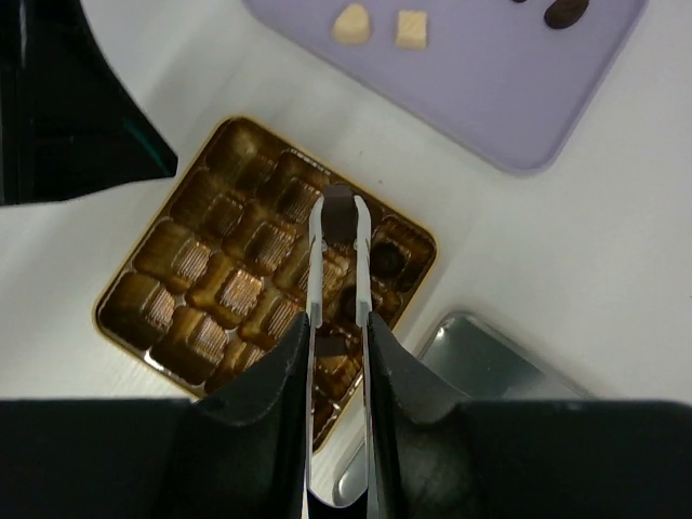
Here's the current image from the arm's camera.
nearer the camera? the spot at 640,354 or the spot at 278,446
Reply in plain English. The spot at 278,446 is the nearer one.
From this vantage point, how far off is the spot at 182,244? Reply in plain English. About 0.310 m from the camera.
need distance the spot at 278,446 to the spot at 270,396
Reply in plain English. I'd say 0.017 m.
